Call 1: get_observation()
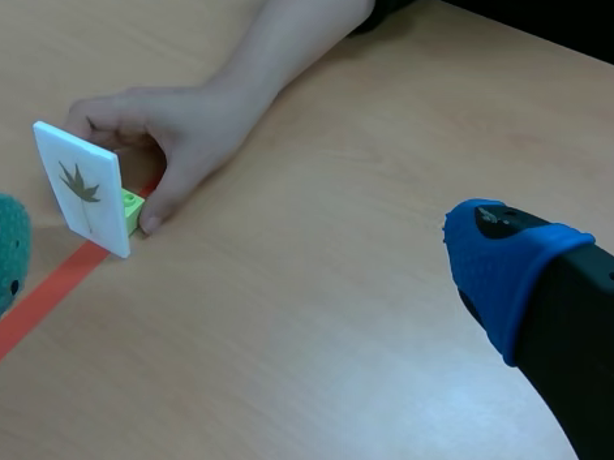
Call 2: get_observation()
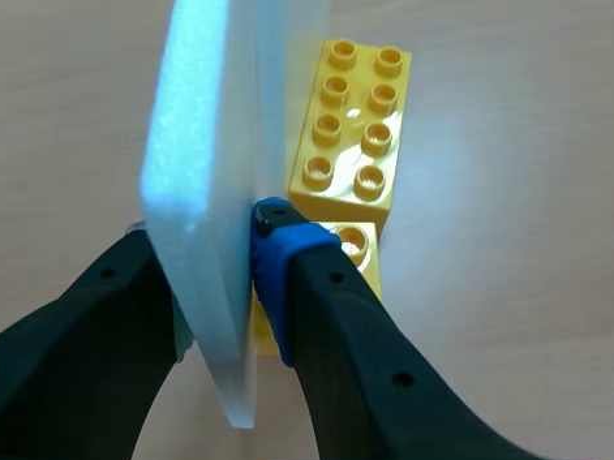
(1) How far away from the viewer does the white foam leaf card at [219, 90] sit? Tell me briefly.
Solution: It's about 67 mm away.
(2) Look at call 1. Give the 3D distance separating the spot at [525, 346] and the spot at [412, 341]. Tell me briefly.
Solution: That's roughly 262 mm.
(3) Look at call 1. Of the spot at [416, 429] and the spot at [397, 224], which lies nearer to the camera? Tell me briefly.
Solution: The spot at [416, 429] is closer to the camera.
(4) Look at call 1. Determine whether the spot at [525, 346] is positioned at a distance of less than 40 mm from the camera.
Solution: no
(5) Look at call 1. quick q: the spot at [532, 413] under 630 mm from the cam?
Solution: yes
